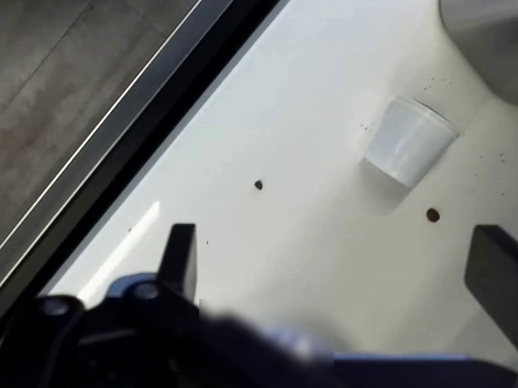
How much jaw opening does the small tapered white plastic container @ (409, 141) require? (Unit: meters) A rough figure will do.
0.04 meters
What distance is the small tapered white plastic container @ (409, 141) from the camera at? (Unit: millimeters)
304 millimeters
